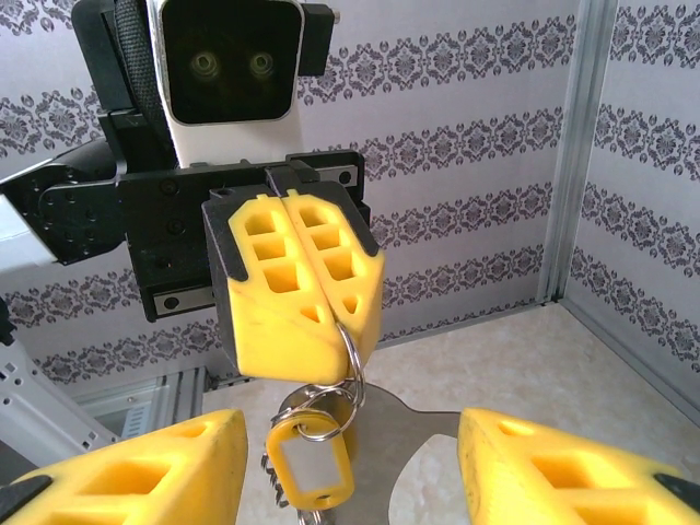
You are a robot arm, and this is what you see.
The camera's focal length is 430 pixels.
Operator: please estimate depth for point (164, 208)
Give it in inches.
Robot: 6.1 inches
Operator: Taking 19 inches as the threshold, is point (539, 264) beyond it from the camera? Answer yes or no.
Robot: Yes
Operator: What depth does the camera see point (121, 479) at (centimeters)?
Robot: 7.1 centimeters
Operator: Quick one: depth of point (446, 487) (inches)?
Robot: 22.4 inches
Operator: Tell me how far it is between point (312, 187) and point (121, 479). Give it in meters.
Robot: 0.111 meters
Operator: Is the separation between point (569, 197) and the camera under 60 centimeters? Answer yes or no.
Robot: No
